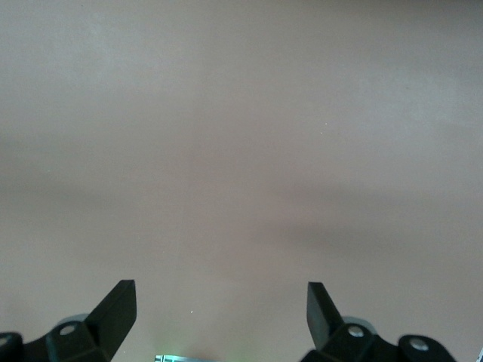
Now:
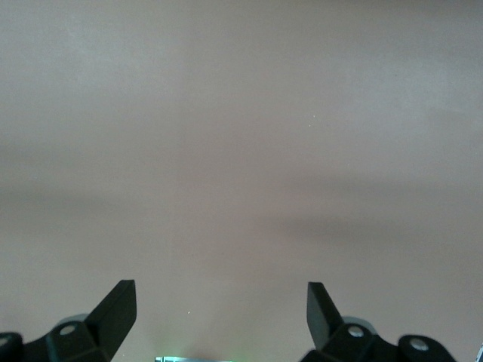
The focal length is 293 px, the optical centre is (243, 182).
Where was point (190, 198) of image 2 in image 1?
[200, 198]
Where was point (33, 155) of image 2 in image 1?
[47, 148]
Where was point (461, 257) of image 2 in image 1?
[463, 269]
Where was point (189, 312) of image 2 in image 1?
[191, 312]
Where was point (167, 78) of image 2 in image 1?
[184, 79]
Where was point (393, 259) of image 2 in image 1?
[396, 268]
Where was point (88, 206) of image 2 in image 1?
[98, 201]
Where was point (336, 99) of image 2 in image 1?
[348, 108]
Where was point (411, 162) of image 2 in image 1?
[418, 173]
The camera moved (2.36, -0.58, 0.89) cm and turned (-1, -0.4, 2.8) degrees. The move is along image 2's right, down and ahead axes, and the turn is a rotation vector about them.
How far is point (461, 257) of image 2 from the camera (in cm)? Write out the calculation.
In image 1: (463, 269)
Lens distortion: small
With the camera's turn undone = (463, 269) rotated by (1, 0.4, -2.8) degrees = (469, 253)
Shift in x = 469 - 461 = 8 px, too small to triangulate
Depth ≈ 62.4 cm
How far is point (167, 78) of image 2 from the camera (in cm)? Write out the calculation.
In image 1: (184, 79)
Lens distortion: small
With the camera's turn undone = (184, 79) rotated by (1, 0.4, -2.8) degrees = (181, 76)
Shift in x = 181 - 167 = 14 px
Pixels from centre = 181 - 243 = -62 px
Depth = (focal length · move right - pixels from centre · move ahead) / shift = (293 · 2.36 - (-62) · 0.89) / 14 = (691.48 - (-55.18)) / 14 = 746.66 / 14 = 53.3 cm
